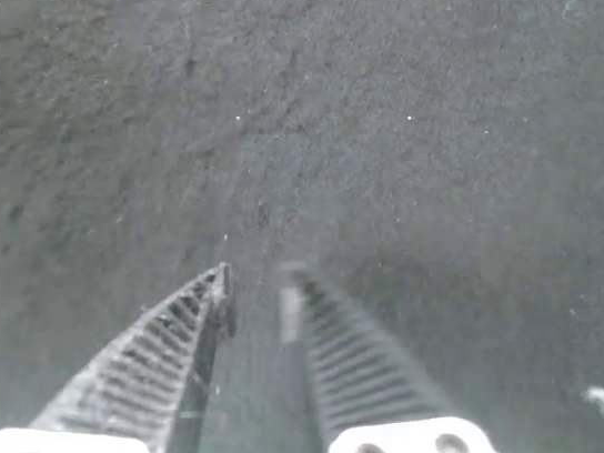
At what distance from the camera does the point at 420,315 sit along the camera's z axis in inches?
6.79

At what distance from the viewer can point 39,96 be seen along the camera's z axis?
172mm

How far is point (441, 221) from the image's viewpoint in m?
0.174

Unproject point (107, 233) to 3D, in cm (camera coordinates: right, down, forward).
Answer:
(-6.7, 0.2, 17.1)

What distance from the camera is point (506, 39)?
17.8 cm

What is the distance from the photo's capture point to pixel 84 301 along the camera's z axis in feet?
0.558

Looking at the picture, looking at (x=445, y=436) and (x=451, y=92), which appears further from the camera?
(x=451, y=92)

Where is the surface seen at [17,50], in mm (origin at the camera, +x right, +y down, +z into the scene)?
(-100, -62, 172)

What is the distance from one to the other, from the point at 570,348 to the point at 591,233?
39 mm

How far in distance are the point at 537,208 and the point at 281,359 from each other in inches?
3.97

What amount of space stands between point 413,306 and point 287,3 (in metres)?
0.114

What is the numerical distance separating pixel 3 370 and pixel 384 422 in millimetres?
143

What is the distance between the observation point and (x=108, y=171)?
0.172 m

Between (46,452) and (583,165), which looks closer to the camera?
(46,452)

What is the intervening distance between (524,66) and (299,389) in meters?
0.135

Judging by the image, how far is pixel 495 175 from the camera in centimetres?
17.6

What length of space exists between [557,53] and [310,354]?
0.471ft

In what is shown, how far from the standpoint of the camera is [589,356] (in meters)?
0.174

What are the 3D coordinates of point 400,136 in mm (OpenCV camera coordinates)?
(34, -31, 175)

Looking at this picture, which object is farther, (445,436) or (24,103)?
(24,103)

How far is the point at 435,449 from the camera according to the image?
0.078m
